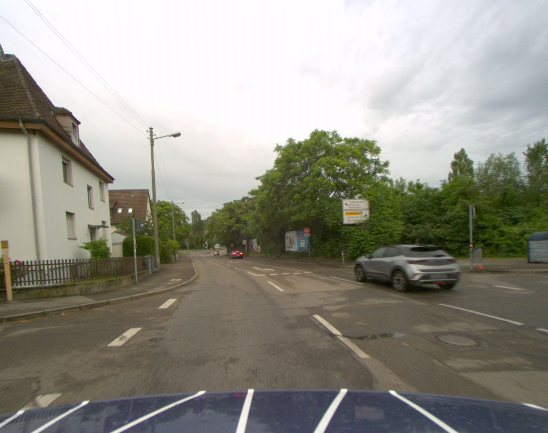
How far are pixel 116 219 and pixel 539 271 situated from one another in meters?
42.9

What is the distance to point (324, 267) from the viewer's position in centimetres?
2093

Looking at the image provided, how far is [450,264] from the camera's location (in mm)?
7499

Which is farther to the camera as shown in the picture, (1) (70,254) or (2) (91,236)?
(2) (91,236)

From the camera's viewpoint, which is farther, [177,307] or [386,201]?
[386,201]

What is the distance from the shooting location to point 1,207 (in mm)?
10494

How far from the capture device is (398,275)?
8850mm

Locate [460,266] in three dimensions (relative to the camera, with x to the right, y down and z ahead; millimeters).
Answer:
(4749, 1321, 7410)

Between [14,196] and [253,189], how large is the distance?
59.3 feet

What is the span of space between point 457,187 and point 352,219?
14657 millimetres

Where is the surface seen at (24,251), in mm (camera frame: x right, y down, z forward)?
(-10461, 1420, 10562)

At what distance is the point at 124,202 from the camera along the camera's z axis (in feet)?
135

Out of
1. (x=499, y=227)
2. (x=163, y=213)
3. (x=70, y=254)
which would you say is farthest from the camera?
(x=163, y=213)

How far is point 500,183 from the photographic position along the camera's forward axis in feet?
94.1

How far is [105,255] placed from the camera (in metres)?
14.0

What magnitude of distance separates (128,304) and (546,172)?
128ft

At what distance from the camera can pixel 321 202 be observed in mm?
23444

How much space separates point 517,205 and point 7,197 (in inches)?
1305

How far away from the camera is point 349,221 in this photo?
21108 mm

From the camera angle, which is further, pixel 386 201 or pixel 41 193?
pixel 386 201

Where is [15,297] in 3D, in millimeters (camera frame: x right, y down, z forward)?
(-7594, 2332, 7210)

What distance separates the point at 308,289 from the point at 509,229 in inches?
764

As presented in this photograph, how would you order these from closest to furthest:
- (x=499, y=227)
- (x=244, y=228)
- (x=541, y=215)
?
(x=499, y=227) < (x=541, y=215) < (x=244, y=228)
